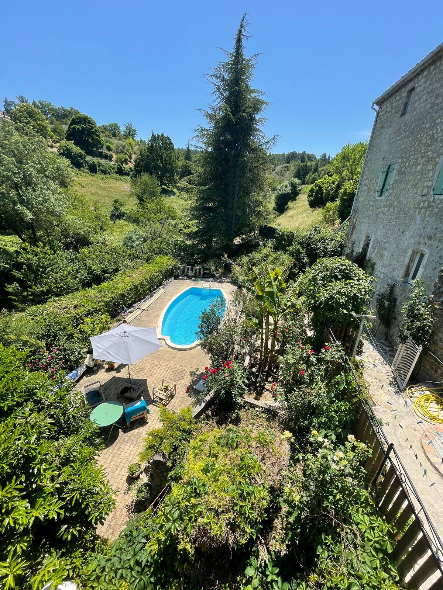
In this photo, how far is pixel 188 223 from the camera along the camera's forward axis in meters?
36.2

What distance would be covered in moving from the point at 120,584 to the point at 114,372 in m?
7.17

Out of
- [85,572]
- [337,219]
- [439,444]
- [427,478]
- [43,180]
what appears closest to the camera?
[85,572]

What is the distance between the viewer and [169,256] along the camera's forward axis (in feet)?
70.5

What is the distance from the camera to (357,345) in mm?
7398

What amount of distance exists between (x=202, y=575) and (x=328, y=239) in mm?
19298

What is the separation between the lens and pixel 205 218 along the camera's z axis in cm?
2378

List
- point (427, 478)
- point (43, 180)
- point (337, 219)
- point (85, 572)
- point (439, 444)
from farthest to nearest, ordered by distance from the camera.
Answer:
point (337, 219) > point (43, 180) > point (439, 444) > point (427, 478) > point (85, 572)

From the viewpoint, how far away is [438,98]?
347 inches

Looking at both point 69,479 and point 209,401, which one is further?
point 209,401

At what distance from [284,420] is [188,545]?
10.4ft

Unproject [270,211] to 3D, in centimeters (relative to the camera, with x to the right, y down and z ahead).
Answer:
(513, -874, 2420)

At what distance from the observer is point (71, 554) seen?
3260mm

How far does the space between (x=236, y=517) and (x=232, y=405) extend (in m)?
3.41

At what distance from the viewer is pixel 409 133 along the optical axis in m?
10.5

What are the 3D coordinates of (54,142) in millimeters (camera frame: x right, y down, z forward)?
(-44951, -41167, 62719)

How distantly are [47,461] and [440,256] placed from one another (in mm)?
11985

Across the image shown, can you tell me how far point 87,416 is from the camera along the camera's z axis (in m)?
4.89

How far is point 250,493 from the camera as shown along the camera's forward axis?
3547mm

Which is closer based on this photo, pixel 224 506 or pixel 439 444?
pixel 224 506

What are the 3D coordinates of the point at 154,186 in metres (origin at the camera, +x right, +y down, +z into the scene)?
(-10.56, -17.08, 36.66)

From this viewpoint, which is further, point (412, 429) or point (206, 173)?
point (206, 173)

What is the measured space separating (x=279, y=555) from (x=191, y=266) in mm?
19729
